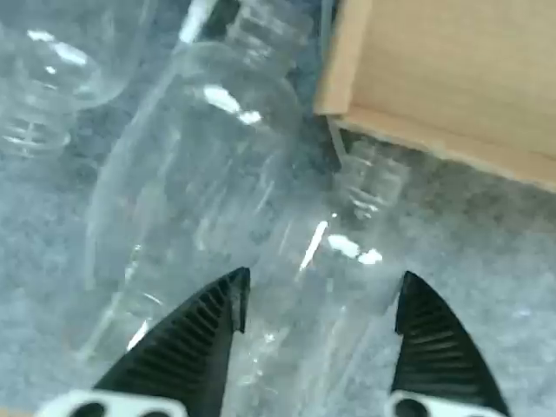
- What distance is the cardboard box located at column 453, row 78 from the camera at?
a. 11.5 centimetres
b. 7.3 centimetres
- a
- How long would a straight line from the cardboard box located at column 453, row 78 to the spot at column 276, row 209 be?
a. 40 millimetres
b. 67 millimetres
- b
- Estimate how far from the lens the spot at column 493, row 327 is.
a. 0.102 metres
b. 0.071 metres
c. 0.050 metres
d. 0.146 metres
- d
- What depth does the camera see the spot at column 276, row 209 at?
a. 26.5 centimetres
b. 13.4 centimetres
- b
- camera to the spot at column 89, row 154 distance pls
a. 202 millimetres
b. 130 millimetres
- b
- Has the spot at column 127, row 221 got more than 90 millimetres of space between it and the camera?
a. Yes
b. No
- a
